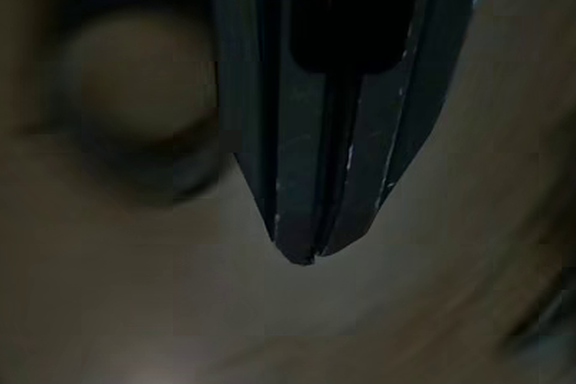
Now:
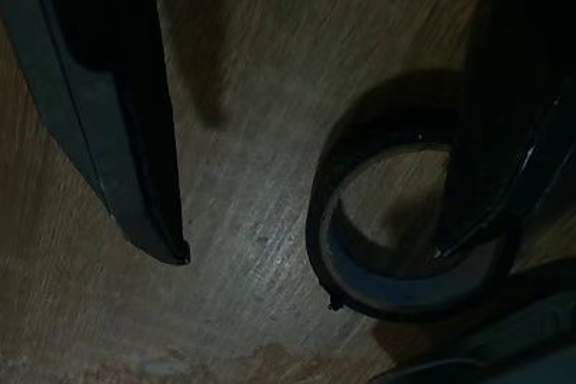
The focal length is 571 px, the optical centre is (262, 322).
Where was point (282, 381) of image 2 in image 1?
[457, 302]
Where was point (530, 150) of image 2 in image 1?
on the gripper
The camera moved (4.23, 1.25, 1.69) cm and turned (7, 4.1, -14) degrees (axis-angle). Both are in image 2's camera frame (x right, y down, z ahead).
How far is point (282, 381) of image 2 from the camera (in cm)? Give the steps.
Same point in image 1: (457, 302)
Lens distortion: small
Corrected for the turn = (457, 302) rotated by (-7, -4.1, 14) degrees = (405, 413)
Disparity in x = 405 − 282 = 123 px
Pixels from centre = 405 − 262 = 143 px
Depth = (focal length × move right − pixels from centre × move ahead) / disparity = (571 × 4.23 − 143 × 1.69) / 123 = (2415.33 − 241.67) / 123 = 2173.66 / 123 = 17.7 cm
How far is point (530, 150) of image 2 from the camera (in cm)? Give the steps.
Same point in image 1: it moves with the camera, so can't triangulate
Estimated depth ≈ 7.6 cm
